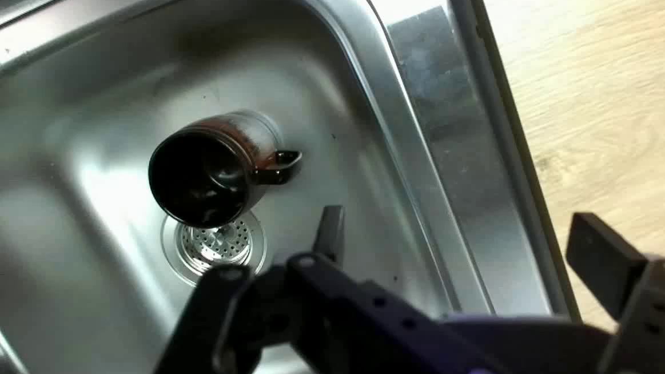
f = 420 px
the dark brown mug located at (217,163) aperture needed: 8.8 centimeters
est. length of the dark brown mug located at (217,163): 14.0 centimeters
